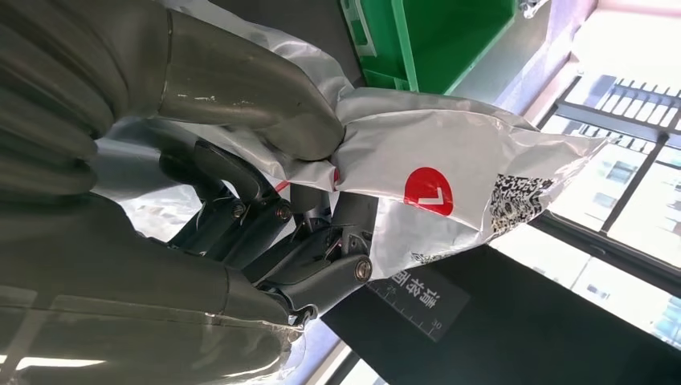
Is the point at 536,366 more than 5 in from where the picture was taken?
Yes.
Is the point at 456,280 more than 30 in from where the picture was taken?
No.
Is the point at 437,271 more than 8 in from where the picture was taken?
Yes.
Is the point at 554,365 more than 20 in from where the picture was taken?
No.
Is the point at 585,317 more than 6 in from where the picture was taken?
Yes.
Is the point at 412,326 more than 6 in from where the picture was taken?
Yes.
